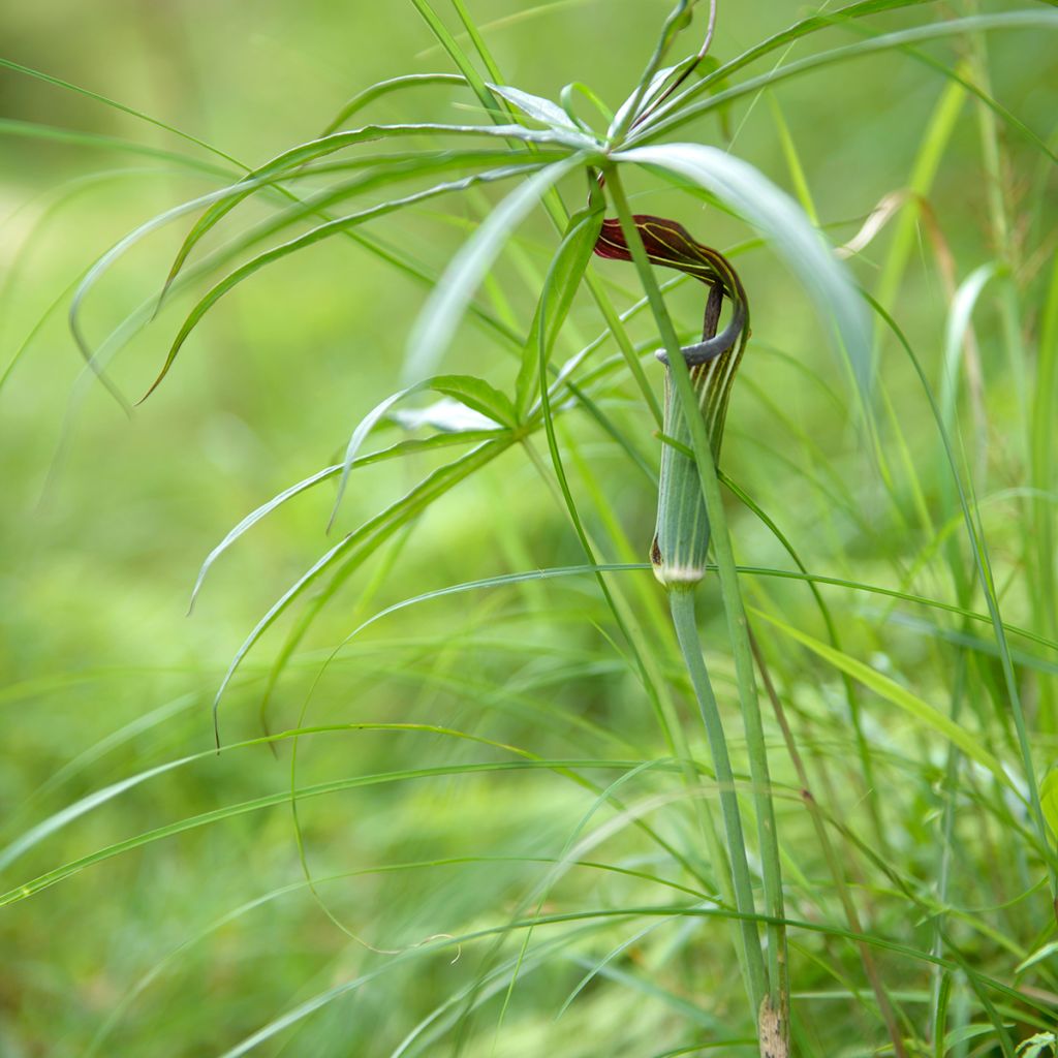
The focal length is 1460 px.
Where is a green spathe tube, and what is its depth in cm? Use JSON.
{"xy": [706, 385], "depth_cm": 46.3}
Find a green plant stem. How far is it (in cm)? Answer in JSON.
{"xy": [734, 612], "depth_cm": 43.8}
